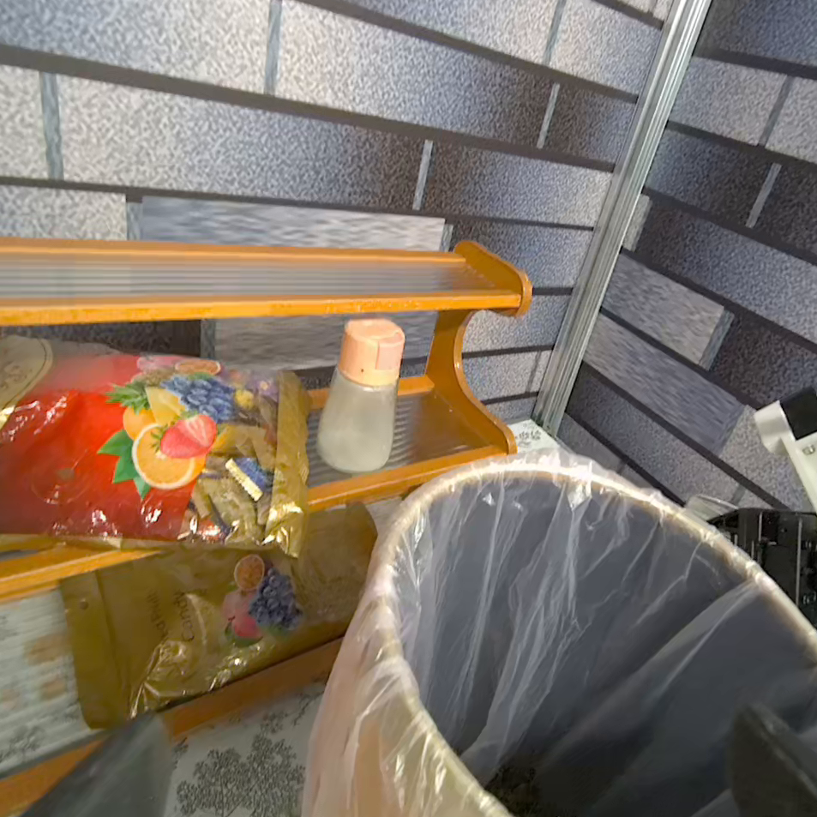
Would making a life-size cutout of the pink-capped bottle at pixel <360, 409> as large as the red-gold fruit-printed snack bag at pixel <57, 441> really is require scaling it down?
no

Comparing the red-gold fruit-printed snack bag at pixel <57, 441> with the pink-capped bottle at pixel <360, 409>, is it an error to call the red-gold fruit-printed snack bag at pixel <57, 441> the larger one?
no

Which direction of camera yaw, left or right, would bring the red-gold fruit-printed snack bag at pixel <57, 441> closer to the middle of the image?
left

